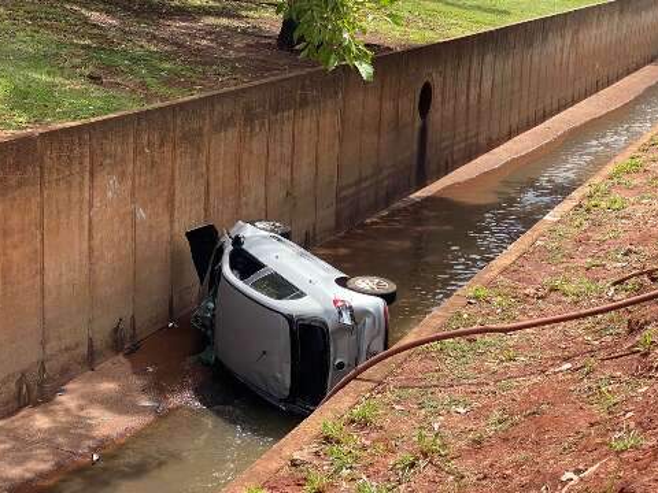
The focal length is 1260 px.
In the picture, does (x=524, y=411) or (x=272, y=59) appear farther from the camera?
(x=272, y=59)

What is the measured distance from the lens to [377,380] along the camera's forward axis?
1161cm

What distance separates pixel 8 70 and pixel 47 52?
147 cm

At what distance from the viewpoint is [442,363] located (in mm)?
11872

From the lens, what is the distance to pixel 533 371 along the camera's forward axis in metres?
11.4

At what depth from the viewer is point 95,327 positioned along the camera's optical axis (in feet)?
53.5

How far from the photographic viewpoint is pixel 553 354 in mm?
11787

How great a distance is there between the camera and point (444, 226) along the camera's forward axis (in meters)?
24.1

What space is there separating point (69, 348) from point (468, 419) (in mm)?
6755

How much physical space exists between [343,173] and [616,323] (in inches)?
468

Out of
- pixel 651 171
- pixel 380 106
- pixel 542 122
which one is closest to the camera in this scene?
pixel 651 171

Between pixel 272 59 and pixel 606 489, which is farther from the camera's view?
pixel 272 59

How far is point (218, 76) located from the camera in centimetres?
2139

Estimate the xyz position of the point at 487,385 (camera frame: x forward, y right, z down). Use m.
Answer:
(11.26, 1.41, 1.24)

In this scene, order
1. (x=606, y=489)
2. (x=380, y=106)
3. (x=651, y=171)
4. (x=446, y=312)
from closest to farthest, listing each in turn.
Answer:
(x=606, y=489) < (x=446, y=312) < (x=651, y=171) < (x=380, y=106)

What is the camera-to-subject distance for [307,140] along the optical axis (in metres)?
22.1

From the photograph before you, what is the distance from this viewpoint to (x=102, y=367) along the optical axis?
16.3 m

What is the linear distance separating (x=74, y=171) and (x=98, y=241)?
1.04m

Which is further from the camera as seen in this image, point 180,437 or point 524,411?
point 180,437

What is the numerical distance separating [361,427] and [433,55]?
1744 centimetres

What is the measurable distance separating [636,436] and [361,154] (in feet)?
51.4

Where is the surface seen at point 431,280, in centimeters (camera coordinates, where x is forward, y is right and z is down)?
(2073, 168, 55)

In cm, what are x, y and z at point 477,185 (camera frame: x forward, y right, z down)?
(2790, 329, -135)
